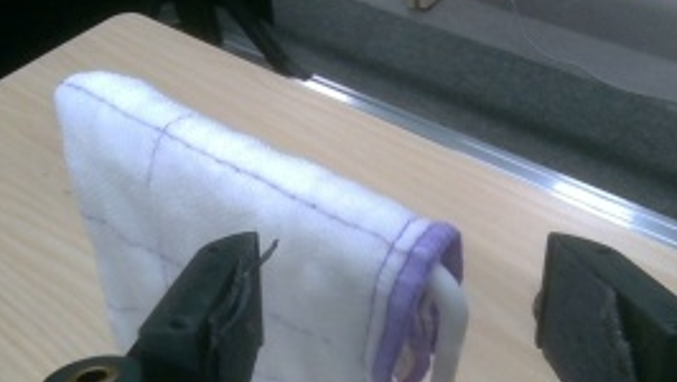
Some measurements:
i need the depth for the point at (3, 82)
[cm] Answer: Depth: 54.0cm.
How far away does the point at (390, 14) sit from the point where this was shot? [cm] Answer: 171.8cm, roughly.
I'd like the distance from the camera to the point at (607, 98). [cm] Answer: Its depth is about 138.8cm.
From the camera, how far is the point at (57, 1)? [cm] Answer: 121.0cm or so.
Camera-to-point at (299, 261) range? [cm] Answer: Close to 14.5cm.
